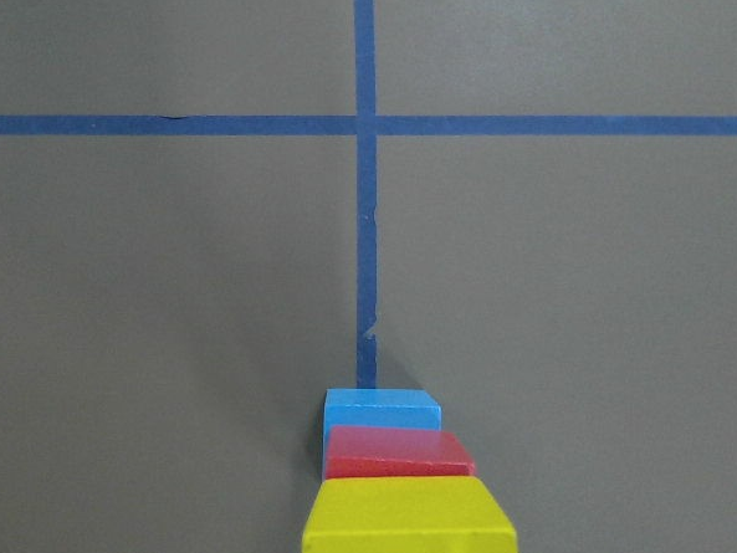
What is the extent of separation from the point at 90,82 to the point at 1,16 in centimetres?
5.5

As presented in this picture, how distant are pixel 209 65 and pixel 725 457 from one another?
12.68 inches

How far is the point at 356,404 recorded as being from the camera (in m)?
0.237

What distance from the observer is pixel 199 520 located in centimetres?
27.8

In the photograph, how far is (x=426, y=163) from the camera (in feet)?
0.943

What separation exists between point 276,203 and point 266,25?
0.089 meters

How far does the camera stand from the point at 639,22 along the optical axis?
0.293 meters

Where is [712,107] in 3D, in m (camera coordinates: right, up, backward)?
(0.175, 0.086, -0.293)

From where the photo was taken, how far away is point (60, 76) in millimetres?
283

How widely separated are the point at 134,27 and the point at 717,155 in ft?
0.982

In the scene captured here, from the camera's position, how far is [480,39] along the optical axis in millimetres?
290

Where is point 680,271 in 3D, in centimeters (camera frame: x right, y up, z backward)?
(15.6, 0.3, -28.9)

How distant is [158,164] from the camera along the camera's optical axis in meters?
0.284

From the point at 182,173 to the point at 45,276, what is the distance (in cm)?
8.3

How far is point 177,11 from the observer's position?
28.6 cm

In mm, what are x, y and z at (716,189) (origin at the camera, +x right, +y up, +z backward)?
(176, 44, -291)

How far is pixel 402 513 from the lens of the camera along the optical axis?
15.5cm

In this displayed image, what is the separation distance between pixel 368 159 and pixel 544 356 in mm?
131
